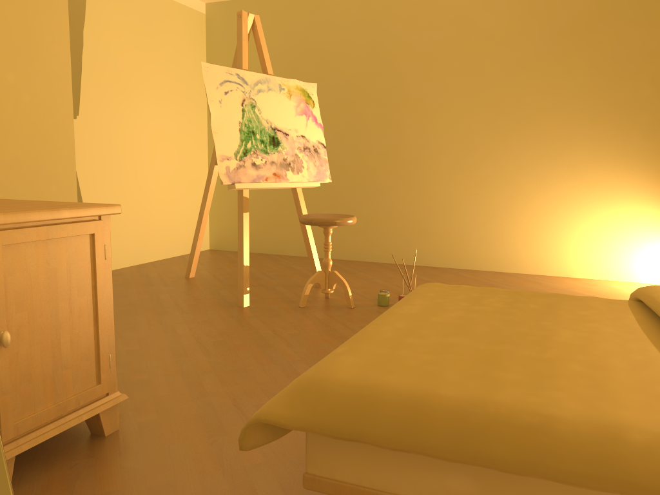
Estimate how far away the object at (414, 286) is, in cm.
371.6
